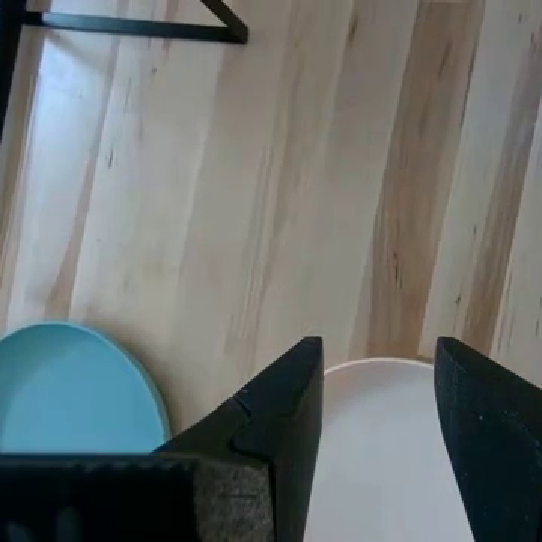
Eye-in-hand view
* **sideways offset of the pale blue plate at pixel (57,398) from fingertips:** left: 0.231 meters
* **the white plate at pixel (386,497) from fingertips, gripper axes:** right: 0.019 meters; down: 0.191 meters; forward: 0.153 meters
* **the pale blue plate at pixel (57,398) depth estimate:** 0.378 meters
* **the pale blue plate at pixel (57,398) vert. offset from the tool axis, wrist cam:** down: 0.164 meters
